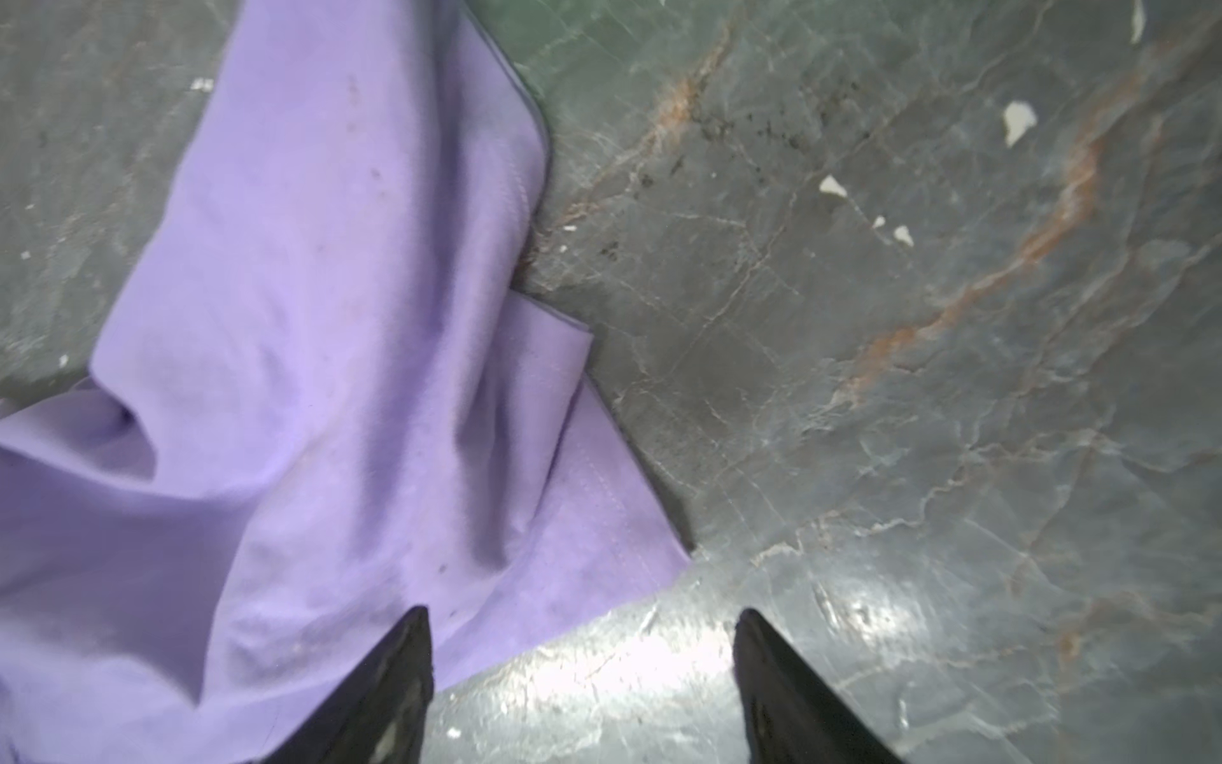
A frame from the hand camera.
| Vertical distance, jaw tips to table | 6.0cm |
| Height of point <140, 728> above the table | 4.3cm |
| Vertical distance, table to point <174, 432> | 3.0cm |
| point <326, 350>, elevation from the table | 3.0cm |
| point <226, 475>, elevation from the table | 2.4cm |
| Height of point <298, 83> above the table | 3.5cm |
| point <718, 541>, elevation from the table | 0.0cm |
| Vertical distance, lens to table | 15.0cm |
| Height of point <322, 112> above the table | 3.3cm |
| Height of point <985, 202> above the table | 0.0cm |
